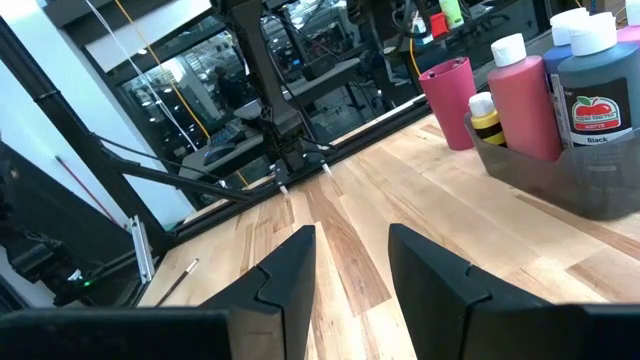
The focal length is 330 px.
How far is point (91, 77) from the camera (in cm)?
334.2
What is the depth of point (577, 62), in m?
0.258
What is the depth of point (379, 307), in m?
0.323
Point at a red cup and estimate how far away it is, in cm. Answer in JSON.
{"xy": [447, 83], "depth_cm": 48.0}
